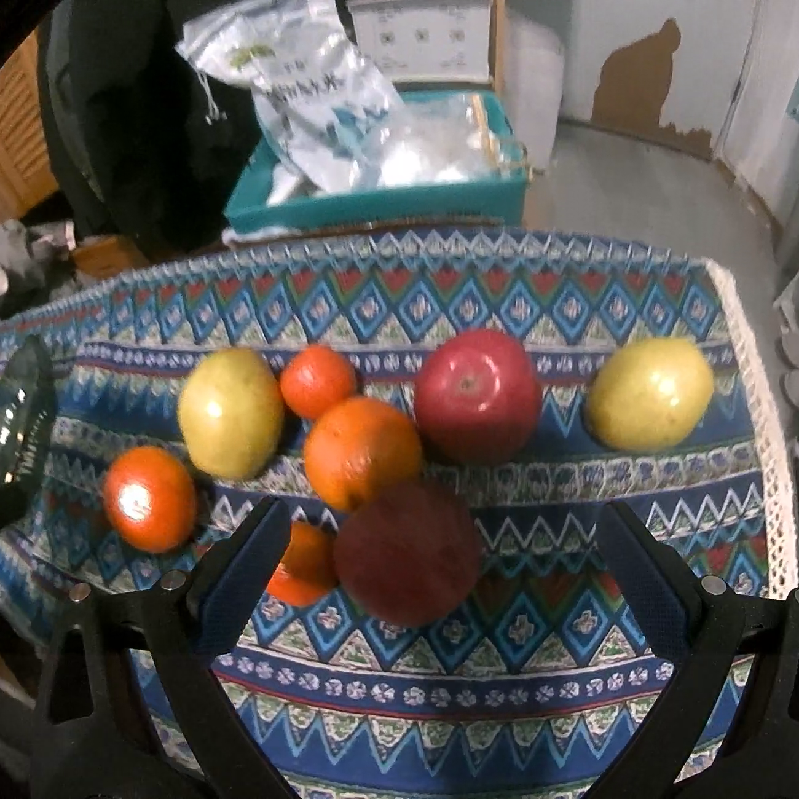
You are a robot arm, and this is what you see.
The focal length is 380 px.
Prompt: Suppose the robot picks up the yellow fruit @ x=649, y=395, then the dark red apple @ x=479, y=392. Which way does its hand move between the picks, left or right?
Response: Left

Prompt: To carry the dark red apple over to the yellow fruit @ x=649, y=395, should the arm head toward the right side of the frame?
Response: Yes

